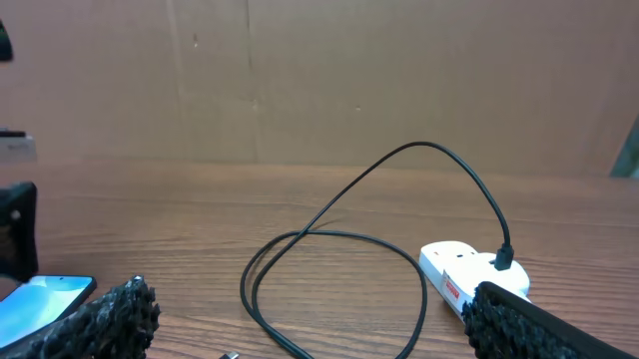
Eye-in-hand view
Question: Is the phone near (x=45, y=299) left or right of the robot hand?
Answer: Left.

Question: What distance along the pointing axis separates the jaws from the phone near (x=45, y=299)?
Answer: 166mm from the fingertips.

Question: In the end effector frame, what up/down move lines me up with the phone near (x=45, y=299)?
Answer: Should be 171mm down.

